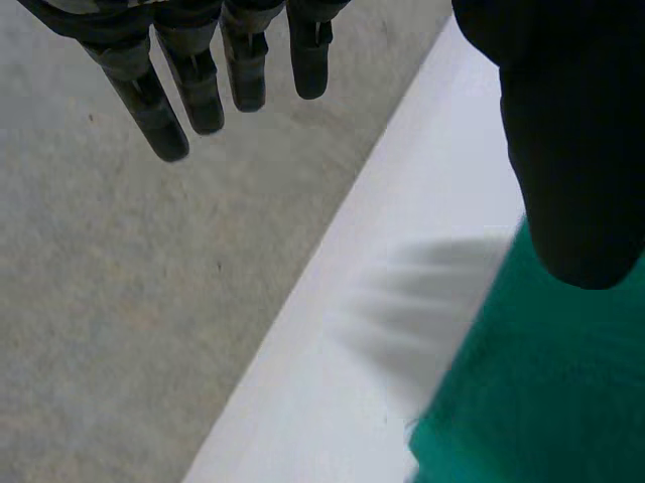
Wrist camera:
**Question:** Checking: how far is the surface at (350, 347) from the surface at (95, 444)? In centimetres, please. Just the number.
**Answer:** 33.8

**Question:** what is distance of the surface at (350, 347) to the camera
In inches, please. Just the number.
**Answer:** 13.9

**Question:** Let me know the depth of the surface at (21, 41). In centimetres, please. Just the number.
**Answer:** 44.3

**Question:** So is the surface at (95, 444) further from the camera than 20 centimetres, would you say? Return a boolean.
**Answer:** true

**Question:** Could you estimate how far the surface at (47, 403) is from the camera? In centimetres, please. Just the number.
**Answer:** 44.3

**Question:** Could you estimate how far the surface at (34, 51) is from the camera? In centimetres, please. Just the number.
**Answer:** 44.6

